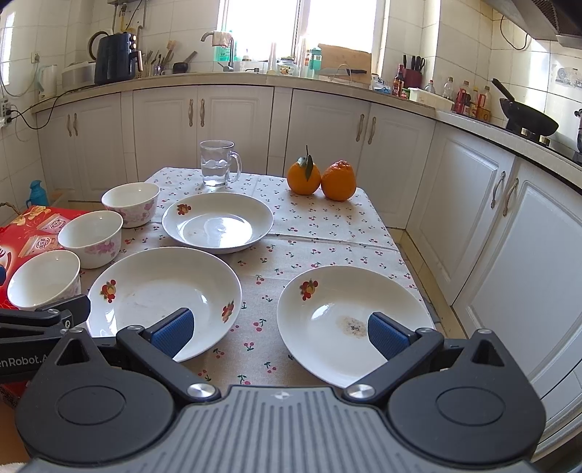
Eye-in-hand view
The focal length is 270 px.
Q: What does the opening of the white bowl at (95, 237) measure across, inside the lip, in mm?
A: 101
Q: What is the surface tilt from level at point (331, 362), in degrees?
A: 3
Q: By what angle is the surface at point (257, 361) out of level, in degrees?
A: 0
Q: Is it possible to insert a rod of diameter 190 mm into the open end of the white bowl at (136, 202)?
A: No
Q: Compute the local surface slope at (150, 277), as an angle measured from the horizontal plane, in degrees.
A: 36
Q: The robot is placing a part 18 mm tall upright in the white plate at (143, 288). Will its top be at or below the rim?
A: Yes
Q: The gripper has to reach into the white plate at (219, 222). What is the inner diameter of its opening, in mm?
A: 162
